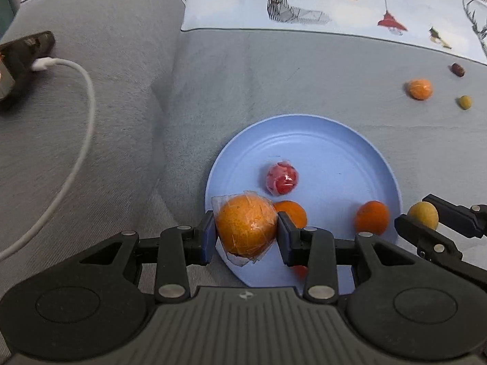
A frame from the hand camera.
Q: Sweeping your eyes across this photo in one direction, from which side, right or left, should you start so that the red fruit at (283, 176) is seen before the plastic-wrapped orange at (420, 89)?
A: Left.
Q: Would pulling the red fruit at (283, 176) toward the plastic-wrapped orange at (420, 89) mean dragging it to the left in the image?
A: No.
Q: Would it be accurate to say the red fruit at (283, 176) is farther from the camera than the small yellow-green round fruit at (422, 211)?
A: Yes.
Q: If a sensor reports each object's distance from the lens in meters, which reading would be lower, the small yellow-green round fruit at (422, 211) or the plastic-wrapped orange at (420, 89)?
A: The small yellow-green round fruit.
